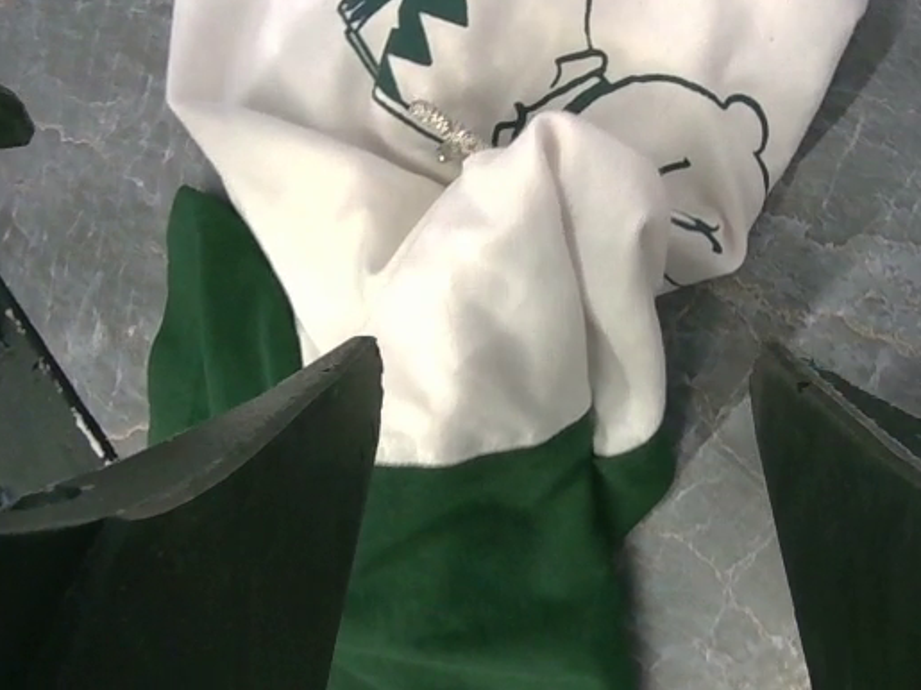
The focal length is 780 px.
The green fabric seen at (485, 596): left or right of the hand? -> To reach the green fabric seen at (485, 596), the hand has to go left.
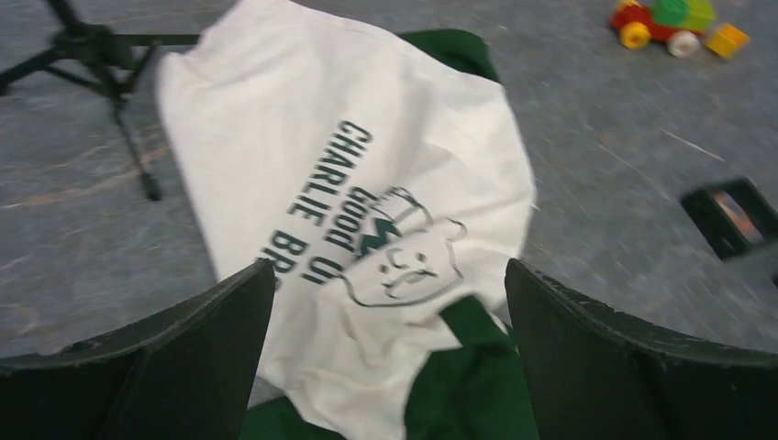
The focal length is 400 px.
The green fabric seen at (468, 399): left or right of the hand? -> To reach the green fabric seen at (468, 399), the hand has to go right.
